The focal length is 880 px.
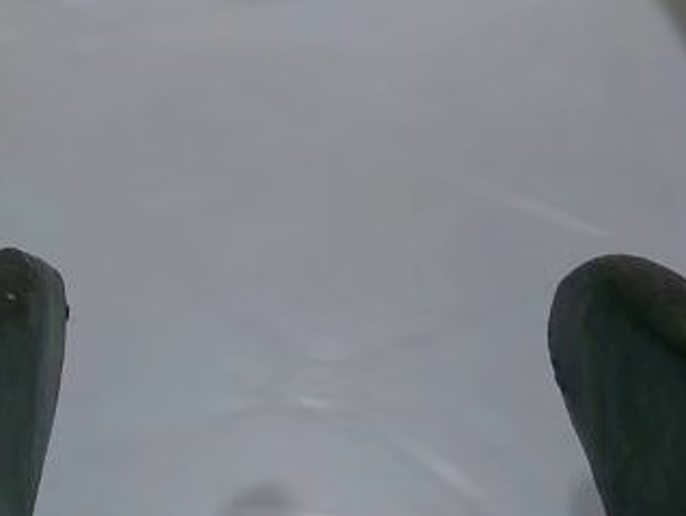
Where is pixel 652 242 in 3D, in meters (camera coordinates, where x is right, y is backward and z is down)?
(0.094, -0.287, -0.005)

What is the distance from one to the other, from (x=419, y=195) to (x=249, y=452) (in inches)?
5.74

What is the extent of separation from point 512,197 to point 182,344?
0.137 metres

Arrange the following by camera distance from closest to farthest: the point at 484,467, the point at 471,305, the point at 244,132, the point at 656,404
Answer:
the point at 656,404, the point at 484,467, the point at 471,305, the point at 244,132

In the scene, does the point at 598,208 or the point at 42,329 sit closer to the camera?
the point at 42,329

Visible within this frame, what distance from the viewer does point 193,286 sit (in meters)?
0.269

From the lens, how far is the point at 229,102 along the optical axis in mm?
415

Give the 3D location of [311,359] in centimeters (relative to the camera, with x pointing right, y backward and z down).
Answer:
(-0.9, -23.4, 2.6)

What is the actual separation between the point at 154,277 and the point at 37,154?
0.411 feet

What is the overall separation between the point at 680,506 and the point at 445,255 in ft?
0.673

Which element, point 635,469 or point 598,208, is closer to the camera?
point 635,469

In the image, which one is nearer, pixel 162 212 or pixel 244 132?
pixel 162 212

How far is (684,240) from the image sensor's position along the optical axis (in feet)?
0.947

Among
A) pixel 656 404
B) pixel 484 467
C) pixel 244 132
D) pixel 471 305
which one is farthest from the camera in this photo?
pixel 244 132

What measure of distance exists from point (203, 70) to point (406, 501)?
0.319 metres

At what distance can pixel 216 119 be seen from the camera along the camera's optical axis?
0.395 meters

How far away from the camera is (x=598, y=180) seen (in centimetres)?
33.0

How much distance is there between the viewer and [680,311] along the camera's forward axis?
8.6 cm

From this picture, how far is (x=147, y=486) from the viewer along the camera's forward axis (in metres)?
0.193

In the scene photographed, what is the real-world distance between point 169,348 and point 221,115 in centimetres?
18.5

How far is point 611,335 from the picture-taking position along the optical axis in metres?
0.094

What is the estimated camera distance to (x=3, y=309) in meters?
0.079

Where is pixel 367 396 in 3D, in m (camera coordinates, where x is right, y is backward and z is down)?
(0.005, -0.220, 0.034)
